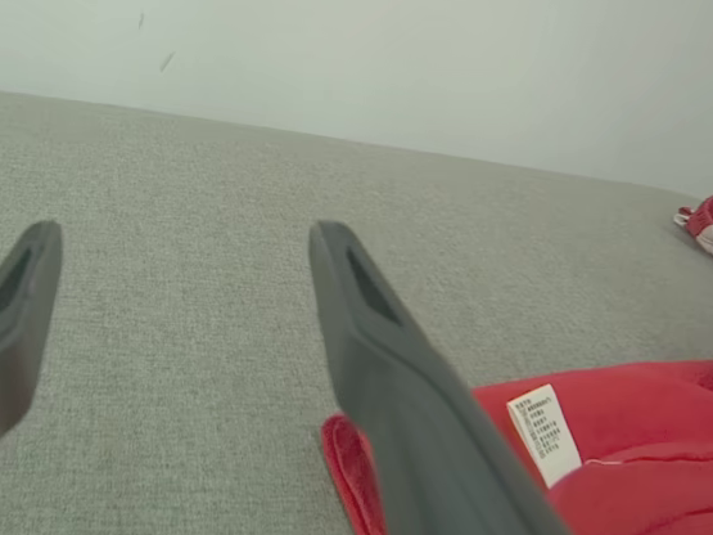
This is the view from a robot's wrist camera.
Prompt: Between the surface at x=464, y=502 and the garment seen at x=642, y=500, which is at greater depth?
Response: Looking at the surface at x=464, y=502 and the garment seen at x=642, y=500, the one further back is the garment seen at x=642, y=500.

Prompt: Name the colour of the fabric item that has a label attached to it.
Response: Red

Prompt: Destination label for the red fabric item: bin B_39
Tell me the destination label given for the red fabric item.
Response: The red fabric item should go to bin B_39.

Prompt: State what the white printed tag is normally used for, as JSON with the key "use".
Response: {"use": "giving printed information about the item, such as its material or care instructions"}

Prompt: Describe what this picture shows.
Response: Two grey gripper fingers reach over a grey textured surface, with a red fabric item bearing a white tag at the lower right, another bit of red and white fabric at the right edge, and a pale wall behind.

